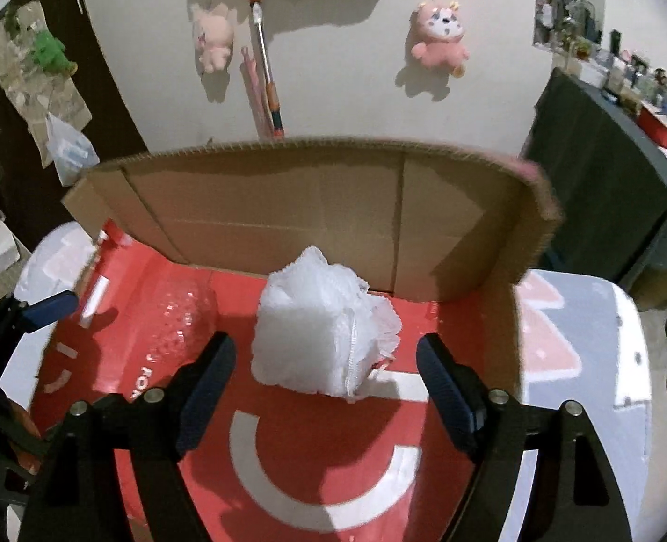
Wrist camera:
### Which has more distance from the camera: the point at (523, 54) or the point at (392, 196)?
The point at (523, 54)

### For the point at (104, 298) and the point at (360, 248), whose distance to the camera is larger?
The point at (104, 298)

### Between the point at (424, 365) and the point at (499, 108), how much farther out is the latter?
~68 centimetres

